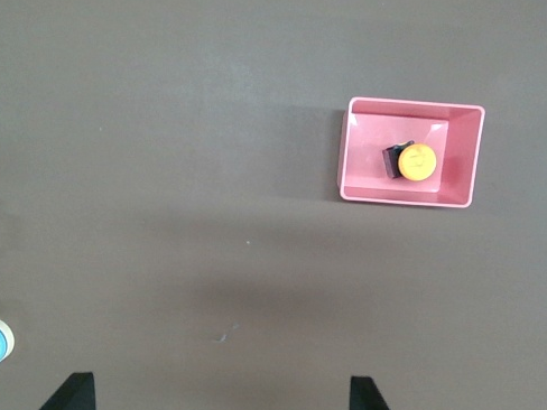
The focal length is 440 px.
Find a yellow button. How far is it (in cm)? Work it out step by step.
Location: (417, 159)
Opposite edges: (398, 162), (435, 162)
Apparent size = 435 − 398 = 37 px
Actual size ≈ 3.9 cm
Depth = focal length × actual size / apparent size = 440 × 3.9 / 37 = 46.4 cm
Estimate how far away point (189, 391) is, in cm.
59.0
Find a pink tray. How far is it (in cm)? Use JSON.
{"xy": [378, 123], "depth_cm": 52.3}
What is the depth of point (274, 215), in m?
0.547
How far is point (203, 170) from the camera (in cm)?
53.8
